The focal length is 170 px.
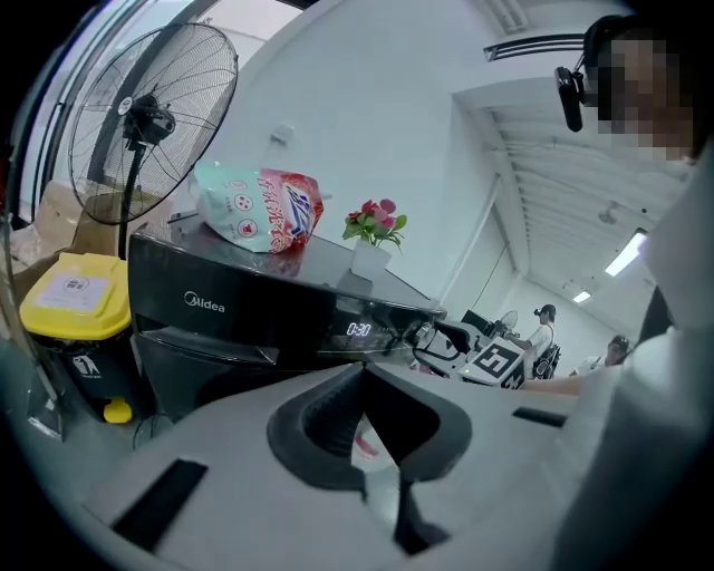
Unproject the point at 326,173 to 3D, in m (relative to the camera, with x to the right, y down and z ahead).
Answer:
(-0.182, -0.592, 0.810)

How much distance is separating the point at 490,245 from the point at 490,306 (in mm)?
2045

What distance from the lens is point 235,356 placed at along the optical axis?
17.5 cm

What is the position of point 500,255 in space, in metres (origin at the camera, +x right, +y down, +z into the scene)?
(2.766, -0.522, 2.736)

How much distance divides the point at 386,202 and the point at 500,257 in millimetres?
3690

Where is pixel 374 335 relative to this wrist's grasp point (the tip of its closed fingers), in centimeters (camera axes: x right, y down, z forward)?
(1.6, 3.4, 16.0)

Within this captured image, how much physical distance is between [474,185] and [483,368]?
191.3cm

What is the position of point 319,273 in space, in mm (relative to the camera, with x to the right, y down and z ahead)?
(-58, -12, 238)

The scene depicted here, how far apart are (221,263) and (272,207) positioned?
0.106m

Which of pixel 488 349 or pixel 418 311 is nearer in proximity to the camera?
pixel 488 349

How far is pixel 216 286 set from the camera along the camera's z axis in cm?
14.1

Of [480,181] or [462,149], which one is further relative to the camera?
[480,181]

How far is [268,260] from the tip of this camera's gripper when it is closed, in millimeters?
169

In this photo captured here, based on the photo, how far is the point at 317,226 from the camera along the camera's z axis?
927 mm

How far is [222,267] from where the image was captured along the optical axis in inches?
5.43

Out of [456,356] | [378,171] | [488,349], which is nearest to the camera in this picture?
[488,349]

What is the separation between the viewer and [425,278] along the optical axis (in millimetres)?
1590

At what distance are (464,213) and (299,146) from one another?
1582 millimetres

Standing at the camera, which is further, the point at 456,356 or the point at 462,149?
the point at 462,149

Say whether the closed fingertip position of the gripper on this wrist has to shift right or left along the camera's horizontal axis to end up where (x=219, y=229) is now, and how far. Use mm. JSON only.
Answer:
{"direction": "left", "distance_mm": 182}

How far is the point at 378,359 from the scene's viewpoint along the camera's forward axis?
0.304 metres

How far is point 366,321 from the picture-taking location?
0.819 feet

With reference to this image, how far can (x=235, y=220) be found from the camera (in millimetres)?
166

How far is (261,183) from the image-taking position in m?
0.199

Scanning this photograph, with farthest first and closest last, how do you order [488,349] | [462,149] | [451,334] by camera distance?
[462,149] → [451,334] → [488,349]

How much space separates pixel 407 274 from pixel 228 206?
141.2cm

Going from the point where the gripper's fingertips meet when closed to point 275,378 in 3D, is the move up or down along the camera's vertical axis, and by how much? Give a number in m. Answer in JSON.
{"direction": "down", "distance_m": 0.084}
